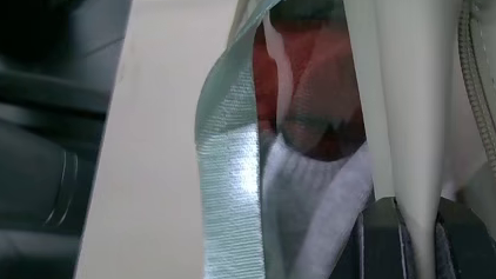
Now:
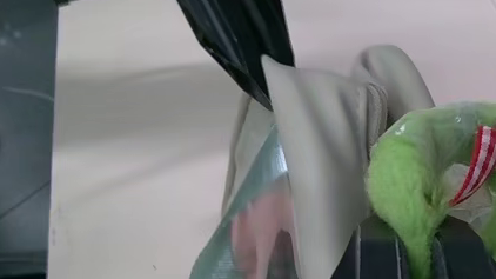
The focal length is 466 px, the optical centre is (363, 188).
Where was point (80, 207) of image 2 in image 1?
[153, 48]
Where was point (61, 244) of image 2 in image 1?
[128, 80]
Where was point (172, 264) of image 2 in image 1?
hidden
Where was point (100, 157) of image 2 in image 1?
out of view
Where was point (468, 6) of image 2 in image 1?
out of view
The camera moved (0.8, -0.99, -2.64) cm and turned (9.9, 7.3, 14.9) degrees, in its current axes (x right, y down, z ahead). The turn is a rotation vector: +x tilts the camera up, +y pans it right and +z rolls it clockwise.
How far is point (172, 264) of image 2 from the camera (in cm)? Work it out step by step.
In image 1: hidden, so can't triangulate
Estimated depth ≈ 27.0 cm
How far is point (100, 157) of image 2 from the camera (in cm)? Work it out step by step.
In image 1: out of view, so can't triangulate
Estimated depth ≈ 29.9 cm
